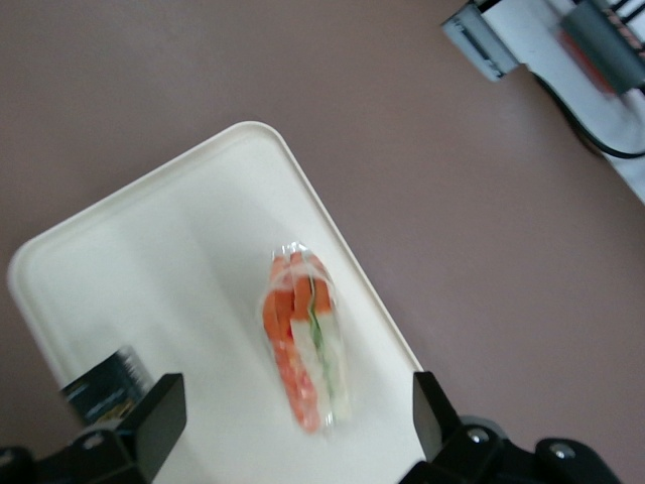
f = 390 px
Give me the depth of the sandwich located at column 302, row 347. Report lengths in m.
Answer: 0.259 m
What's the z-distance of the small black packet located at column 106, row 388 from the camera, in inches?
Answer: 12.1 in
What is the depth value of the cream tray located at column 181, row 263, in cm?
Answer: 34.6 cm
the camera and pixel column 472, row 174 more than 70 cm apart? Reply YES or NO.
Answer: NO
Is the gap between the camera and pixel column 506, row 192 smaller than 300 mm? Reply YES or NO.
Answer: NO
